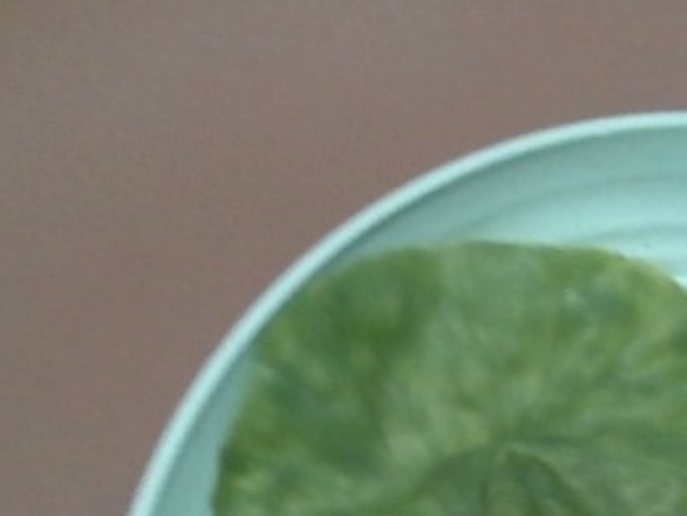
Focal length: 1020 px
Operator: Locate the green lettuce with one point. Write N/A for anything that's not in the picture.
Robot: [490, 496]
Operator: Depth reading at pixel [580, 193]? Roughly is fine.
Robot: 0.20m
Operator: Along the viewing direction, how far away is pixel [338, 509]? Roughly is fine.
Robot: 0.18m
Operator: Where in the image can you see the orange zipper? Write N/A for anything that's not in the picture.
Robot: N/A
